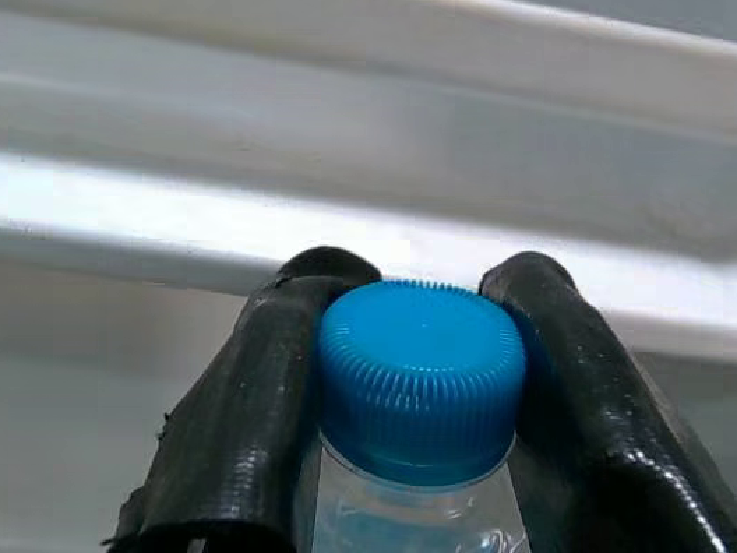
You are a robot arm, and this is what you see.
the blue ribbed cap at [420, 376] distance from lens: 2.7 in
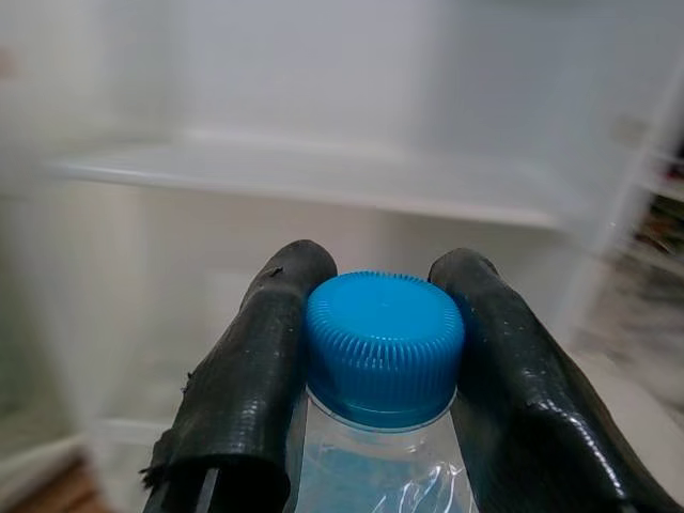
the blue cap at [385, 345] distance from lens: 2.6 in
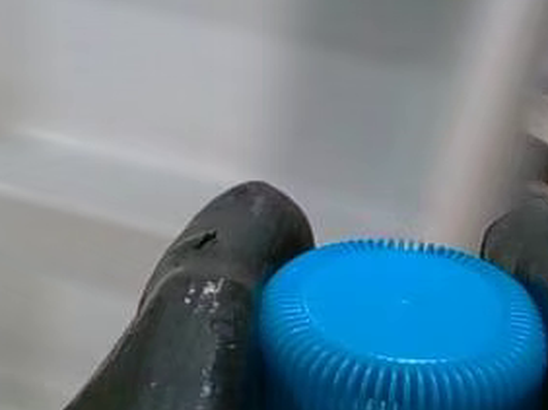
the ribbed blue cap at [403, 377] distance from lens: 2.6 in
